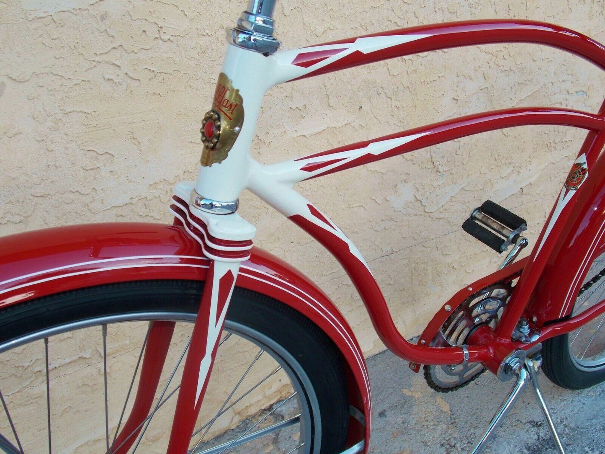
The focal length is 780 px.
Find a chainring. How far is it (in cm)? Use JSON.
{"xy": [460, 332], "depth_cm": 109.8}
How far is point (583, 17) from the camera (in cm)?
140.1
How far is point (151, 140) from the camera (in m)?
1.013
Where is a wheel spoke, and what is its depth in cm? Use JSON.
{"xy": [240, 398], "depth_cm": 103.3}
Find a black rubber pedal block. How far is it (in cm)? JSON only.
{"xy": [483, 235], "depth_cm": 110.1}
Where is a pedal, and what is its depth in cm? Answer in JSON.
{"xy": [495, 225], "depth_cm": 111.1}
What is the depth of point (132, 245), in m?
0.768
